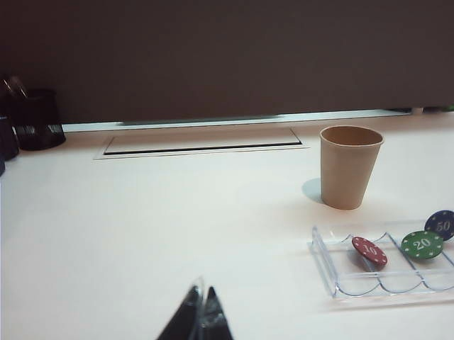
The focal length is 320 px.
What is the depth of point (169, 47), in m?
0.618
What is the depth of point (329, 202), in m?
0.423
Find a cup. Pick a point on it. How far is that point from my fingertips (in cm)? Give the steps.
Where the fingertips would meet: at (201, 299), depth ≈ 9.5 cm
Cup: at (350, 148), depth ≈ 36.9 cm
Ahead = object depth − fingertip depth = 36.9 − 9.5 = 27.4 cm
Right of the fingertips ≈ 14.4 cm
Down from the fingertips ≈ -6.4 cm
Straight-line distance = √(ahead² + right² + down²) = √(27.4² + 14.4² + (-6.4)²) = 31.6 cm
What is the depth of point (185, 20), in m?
0.599
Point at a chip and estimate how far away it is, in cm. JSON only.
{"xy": [420, 244], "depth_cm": 33.4}
